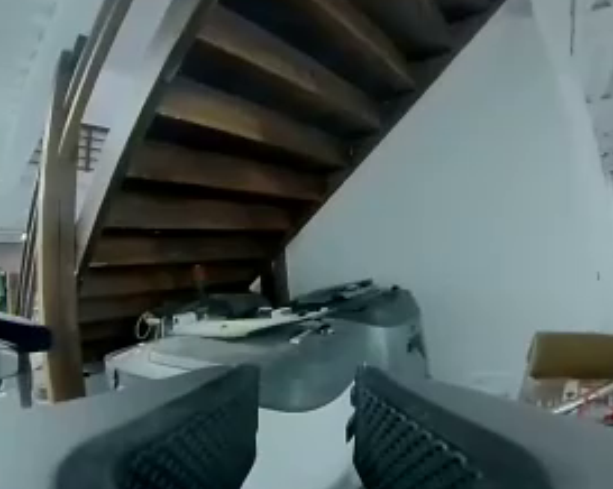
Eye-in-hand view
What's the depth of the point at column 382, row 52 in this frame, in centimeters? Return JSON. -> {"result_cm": 126.9}
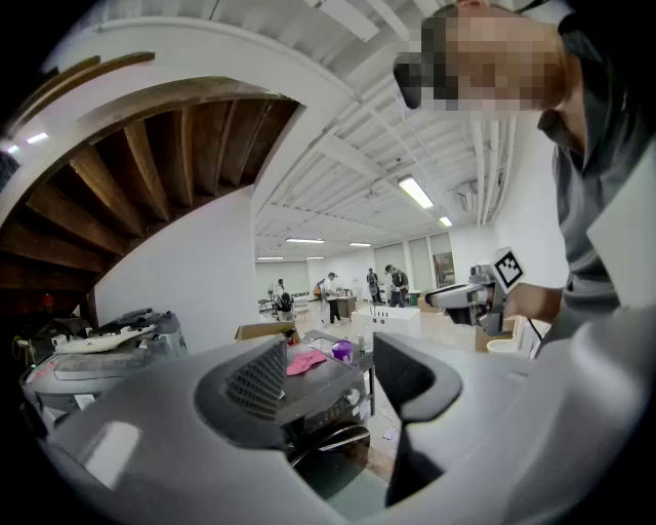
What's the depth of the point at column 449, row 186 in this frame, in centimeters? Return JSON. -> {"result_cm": 215.8}
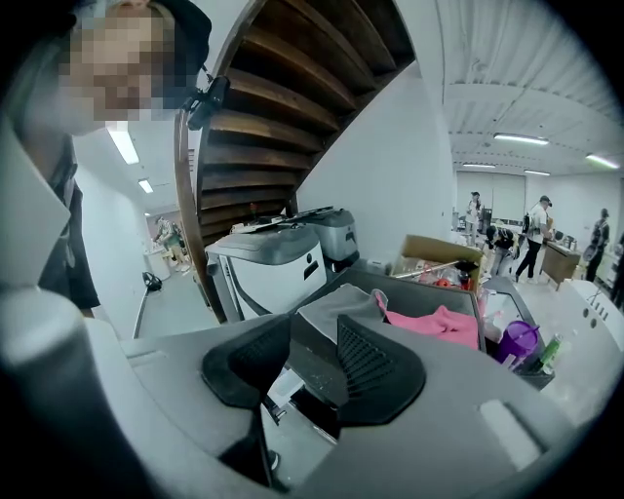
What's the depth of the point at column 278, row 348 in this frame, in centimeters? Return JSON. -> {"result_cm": 9.3}
